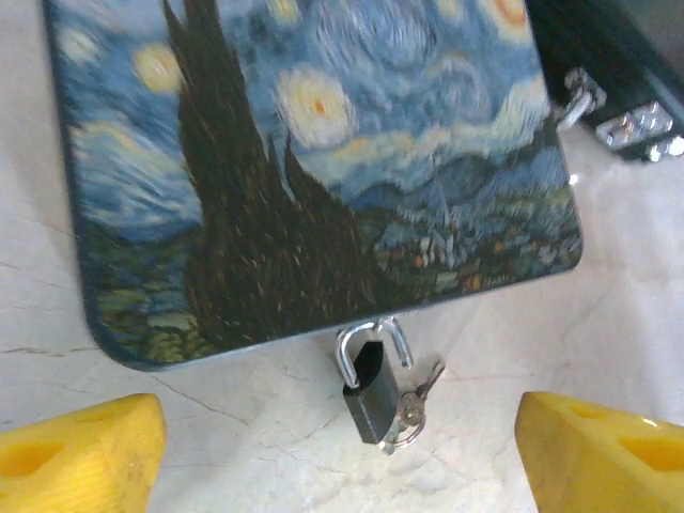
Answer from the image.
Prompt: Answer with one object name: which is farther from the gripper's fingertips, the thin silvery key or the blue swirl-painted box at (x=311, y=160)?
Response: The thin silvery key

Prompt: Determine whether the gripper lies to the right or left of the small dark grey padlock in image coordinates.
Response: Left

Prompt: To drag the small dark grey padlock across to the blue swirl-painted box at (x=311, y=160), does it go up or down in the image?
Response: Up

Prompt: Which way, closer to the camera or farther from it, must the small dark grey padlock be carried to arrive at the blue swirl-painted box at (x=311, y=160)?
Response: Closer

